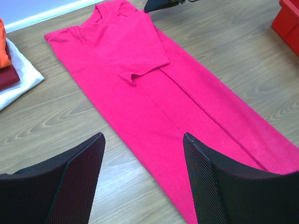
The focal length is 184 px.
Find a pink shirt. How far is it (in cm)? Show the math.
Location: (140, 84)
Endpoints: (123, 141), (209, 72)
Apparent size = √((209 − 123)² + (141 − 72)²) = 110 px
Actual size ≈ 25.7 cm
Depth = focal length × actual size / apparent size = 184 × 25.7 / 110 = 43.0 cm
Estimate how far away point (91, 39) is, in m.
0.465
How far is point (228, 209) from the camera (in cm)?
6.6
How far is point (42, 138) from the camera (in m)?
0.395
